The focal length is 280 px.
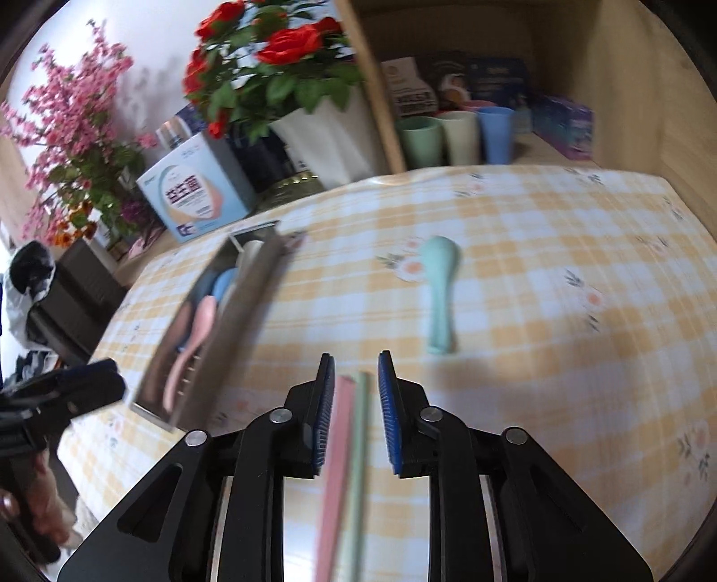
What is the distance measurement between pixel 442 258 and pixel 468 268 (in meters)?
0.029

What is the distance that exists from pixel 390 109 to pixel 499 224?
219 millimetres

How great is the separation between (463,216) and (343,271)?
158 mm

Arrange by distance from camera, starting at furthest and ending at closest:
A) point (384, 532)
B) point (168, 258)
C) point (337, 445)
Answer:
point (168, 258) → point (337, 445) → point (384, 532)

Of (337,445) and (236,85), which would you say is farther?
(236,85)

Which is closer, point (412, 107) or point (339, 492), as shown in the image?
point (339, 492)

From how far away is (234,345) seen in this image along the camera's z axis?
0.268m

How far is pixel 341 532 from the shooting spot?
0.129 m

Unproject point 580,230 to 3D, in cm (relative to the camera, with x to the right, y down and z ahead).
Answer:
(25.6, -7.5, 22.8)

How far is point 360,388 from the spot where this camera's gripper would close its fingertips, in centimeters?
8.0

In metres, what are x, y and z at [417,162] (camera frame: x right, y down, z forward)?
(0.102, -0.216, 0.399)

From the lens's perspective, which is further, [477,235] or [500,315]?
[477,235]

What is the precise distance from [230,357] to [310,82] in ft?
1.089

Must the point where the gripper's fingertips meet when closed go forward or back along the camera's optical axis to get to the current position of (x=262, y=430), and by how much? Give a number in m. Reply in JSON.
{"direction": "back", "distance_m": 0.059}

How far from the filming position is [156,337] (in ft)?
1.131

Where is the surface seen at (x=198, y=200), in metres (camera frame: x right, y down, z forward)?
(-0.376, -0.235, 0.565)

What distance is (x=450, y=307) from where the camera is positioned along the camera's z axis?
22.5 centimetres

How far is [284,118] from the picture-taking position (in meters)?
0.335

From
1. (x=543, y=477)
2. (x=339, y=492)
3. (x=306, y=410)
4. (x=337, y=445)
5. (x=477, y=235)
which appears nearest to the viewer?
(x=543, y=477)

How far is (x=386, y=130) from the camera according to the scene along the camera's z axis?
1.115 ft

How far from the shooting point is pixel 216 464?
6.2cm

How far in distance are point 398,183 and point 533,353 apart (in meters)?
0.307

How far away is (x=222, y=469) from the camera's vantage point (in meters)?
0.063

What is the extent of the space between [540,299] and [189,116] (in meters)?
0.791

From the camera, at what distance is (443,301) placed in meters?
0.230

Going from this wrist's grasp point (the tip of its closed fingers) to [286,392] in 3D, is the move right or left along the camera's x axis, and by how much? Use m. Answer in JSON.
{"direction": "left", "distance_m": 0.058}

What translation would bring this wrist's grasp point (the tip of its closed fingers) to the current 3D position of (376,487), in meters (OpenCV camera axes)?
(0.014, 0.086, 0.018)
